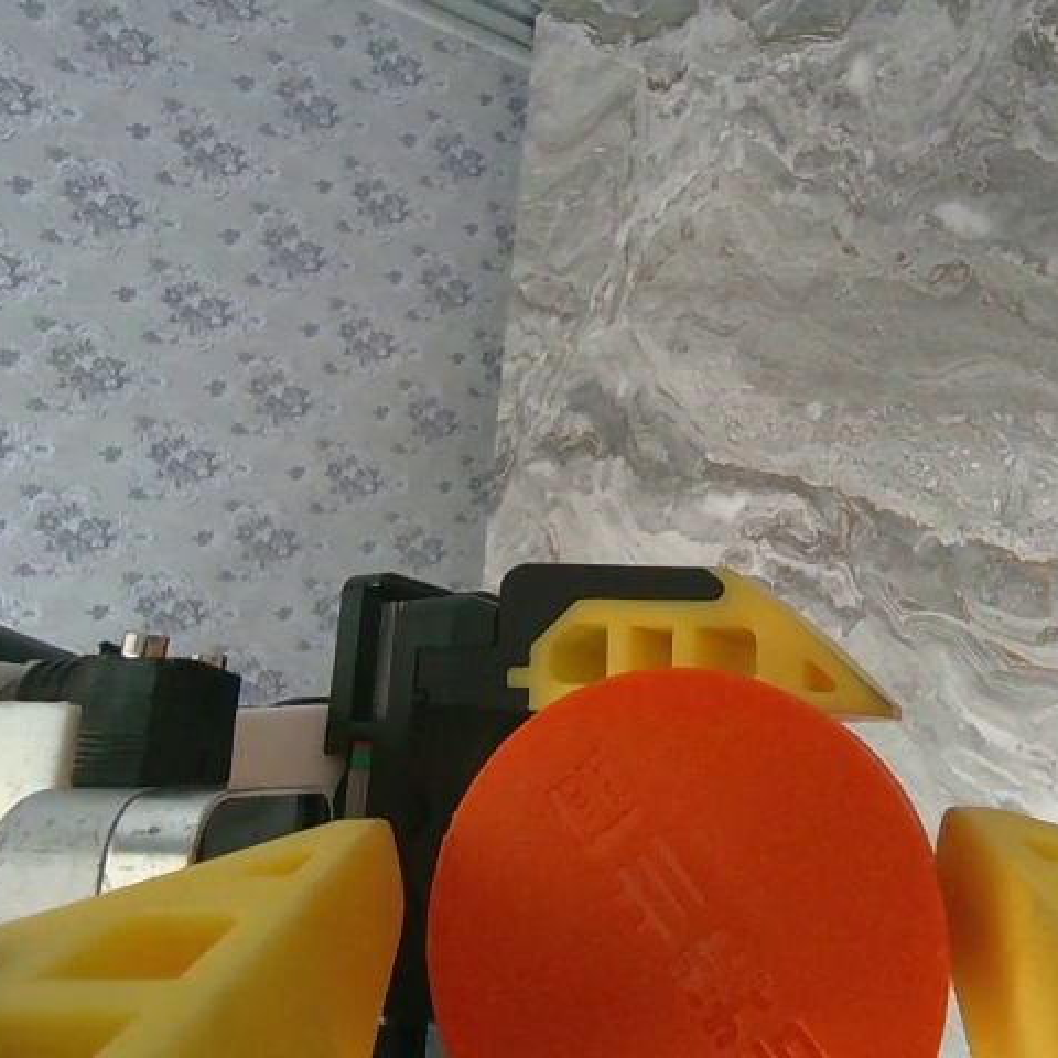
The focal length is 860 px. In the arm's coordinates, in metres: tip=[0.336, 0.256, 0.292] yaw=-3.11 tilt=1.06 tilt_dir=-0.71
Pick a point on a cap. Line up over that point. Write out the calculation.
Cap: pixel (686, 871)
Spot straight below the gripper: (667, 855)
Error right in the image: about 0.012 m
Error up in the image: about 0.001 m
Image right, in the arm's axes = (cos(yaw), sin(yaw)) = (cos(-3.11), sin(-3.11)) = (-1.000, -0.032)
Image up, in the arm's axes = (-sin(yaw), cos(yaw)) = (0.032, -1.000)
Move = error right * image right + error up * image up = 0.012 * (-1.000, -0.032) + 0.001 * (0.032, -1.000) = (-0.012, -0.001) m
New position = tip + move = (0.336, 0.256) + (-0.012, -0.001) = (0.324, 0.255) m
Distance to move = sqrt((-0.012)^2 + (-0.001)^2) = 0.012 m
Lined up to begin with (within 0.02 m)? 0.012 < 0.02, so yes
